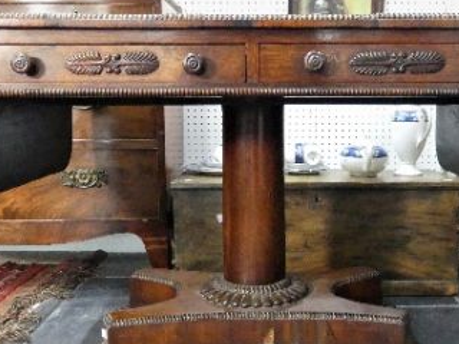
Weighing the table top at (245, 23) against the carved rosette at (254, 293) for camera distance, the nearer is the table top.
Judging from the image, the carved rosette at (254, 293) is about 21 centimeters long.
